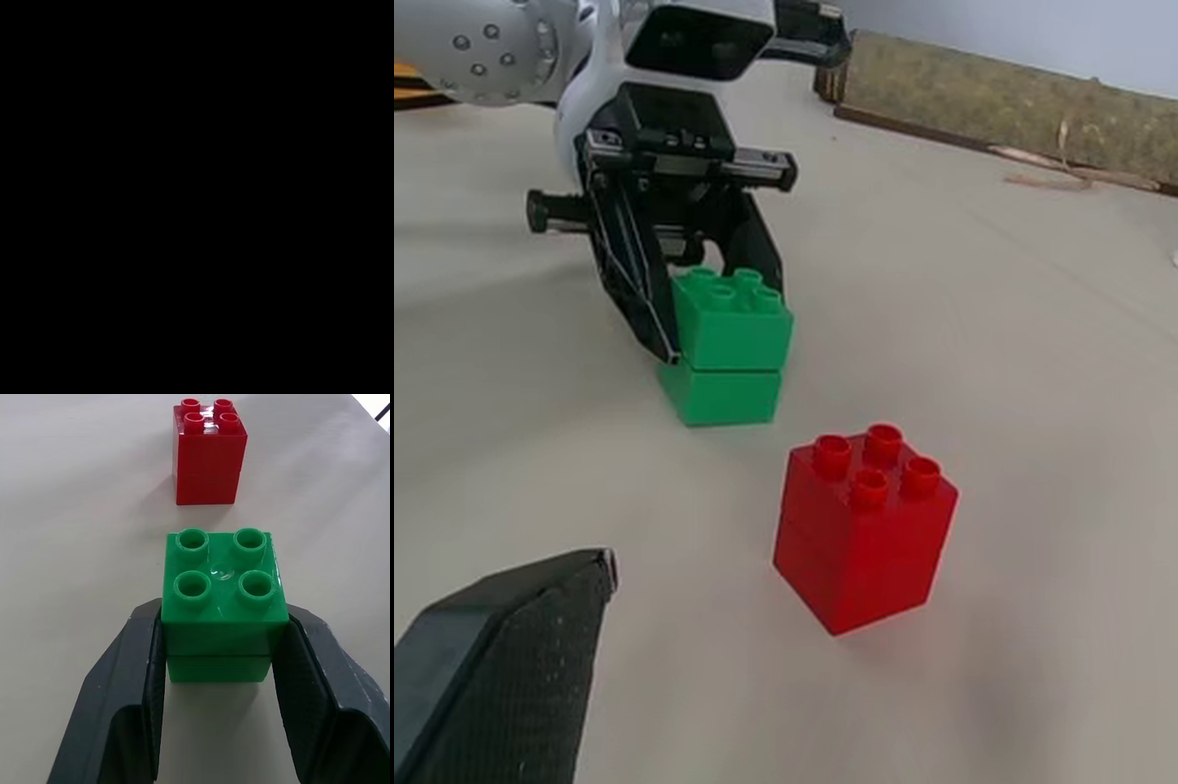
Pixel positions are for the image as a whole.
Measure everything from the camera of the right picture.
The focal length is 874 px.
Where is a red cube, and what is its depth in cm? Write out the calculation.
Location: (861, 524)
Edge pixels: (847, 632), (882, 425)
Apparent span = √((882 − 847)² + (632 − 425)²) = 210 px
Physical span ≈ 5.2 cm
Depth = focal length × physical span / apparent span = 874 × 5.2 / 210 = 21.6 cm
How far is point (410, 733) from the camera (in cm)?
6.1
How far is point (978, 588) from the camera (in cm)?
24.1
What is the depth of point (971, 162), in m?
0.649
